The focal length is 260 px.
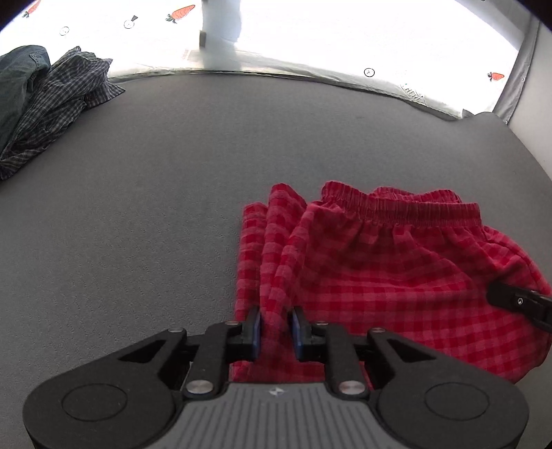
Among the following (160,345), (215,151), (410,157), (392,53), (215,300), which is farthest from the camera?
(392,53)

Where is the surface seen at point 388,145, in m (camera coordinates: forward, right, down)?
(0.365, 0.184, -0.173)

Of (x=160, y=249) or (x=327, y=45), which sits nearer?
(x=160, y=249)

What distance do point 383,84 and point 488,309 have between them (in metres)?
0.619

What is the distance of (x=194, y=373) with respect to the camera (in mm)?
66

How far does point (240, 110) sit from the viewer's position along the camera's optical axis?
0.366 metres

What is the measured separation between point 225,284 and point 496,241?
23.9 cm

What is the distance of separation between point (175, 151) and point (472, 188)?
474 millimetres

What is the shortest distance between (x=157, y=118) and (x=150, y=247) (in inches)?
10.12

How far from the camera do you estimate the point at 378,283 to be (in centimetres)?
17.7

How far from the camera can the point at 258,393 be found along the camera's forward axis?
0.057 meters

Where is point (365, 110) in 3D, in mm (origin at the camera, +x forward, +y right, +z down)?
(444, 182, -287)

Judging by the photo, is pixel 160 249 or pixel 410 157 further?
pixel 410 157

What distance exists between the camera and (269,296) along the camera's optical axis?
5.65 inches

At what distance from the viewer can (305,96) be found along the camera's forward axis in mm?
438

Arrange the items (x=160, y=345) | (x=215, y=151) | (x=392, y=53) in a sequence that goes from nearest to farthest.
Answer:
(x=160, y=345) → (x=215, y=151) → (x=392, y=53)

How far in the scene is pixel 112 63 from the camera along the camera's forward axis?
405mm

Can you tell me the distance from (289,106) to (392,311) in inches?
14.92

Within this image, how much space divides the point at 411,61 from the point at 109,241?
734 millimetres

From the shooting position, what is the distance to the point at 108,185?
0.238m

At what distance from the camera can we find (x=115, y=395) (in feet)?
0.161

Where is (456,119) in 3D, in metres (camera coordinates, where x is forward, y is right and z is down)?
(0.568, 0.554, -0.406)

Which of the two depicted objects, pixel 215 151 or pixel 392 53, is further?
pixel 392 53
